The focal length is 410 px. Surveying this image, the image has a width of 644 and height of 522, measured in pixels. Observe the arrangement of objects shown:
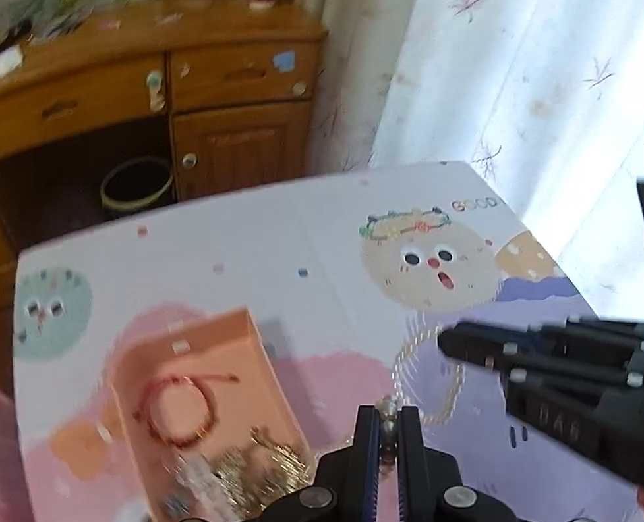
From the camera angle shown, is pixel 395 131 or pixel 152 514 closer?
pixel 152 514

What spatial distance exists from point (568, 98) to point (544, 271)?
9.38 inches

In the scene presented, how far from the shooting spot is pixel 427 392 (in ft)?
1.18

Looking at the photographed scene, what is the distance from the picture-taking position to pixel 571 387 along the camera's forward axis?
12.7 centimetres

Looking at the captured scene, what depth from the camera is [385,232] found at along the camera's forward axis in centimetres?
49.4

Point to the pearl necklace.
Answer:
[426, 368]

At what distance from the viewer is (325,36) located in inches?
32.18

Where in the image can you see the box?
(256,349)

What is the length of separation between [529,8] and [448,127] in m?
0.26

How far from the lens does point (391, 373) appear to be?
36.9 cm

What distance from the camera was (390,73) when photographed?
2.118ft

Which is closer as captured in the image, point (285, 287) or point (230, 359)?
point (230, 359)

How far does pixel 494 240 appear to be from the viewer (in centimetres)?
51.3

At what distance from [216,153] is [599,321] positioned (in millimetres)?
931

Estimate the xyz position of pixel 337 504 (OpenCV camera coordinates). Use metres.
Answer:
(0.002, 0.048, 0.070)

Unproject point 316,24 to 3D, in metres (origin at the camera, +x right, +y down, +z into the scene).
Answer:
(-0.036, -0.554, 0.835)

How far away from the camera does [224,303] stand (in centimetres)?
40.1

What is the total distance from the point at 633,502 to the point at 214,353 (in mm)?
468

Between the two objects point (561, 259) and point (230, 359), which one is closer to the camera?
point (230, 359)
